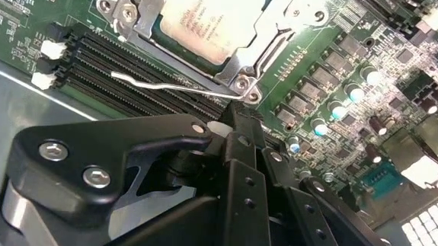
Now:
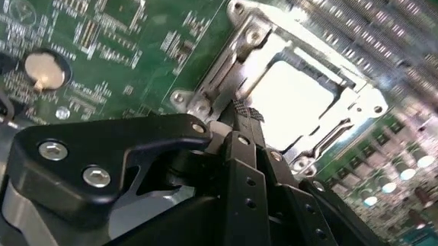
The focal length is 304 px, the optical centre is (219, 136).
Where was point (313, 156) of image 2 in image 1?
[255, 75]
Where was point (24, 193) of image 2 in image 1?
on the gripper
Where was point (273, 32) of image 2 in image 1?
out of view
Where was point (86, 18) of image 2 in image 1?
out of view
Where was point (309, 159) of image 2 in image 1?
[250, 78]
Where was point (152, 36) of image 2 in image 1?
out of view
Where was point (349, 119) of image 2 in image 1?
[289, 29]
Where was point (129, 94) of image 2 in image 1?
[52, 1]
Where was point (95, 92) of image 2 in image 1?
[17, 0]
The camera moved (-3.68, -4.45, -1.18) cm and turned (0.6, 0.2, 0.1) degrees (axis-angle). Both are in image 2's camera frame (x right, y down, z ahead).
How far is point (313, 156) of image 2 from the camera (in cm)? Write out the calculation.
In image 1: (255, 75)
Lens distortion: small
With the camera's turn undone = (255, 75) rotated by (-0.6, -0.2, -0.1) degrees = (254, 78)
Shift in y = 78 - 156 = -78 px
Pixels from centre = 78 - 136 = -58 px
Depth = (focal length · move down - pixels from centre · move ahead) / shift = (304 · (-4.45) - (-58) · (-1.18)) / (-78) = (-1352.8 - 68.44) / (-78) = -1421.24 / (-78) = 18.2 cm
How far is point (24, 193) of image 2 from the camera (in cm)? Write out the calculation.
In image 1: it moves with the camera, so can't triangulate
Depth by eye ≈ 6.7 cm
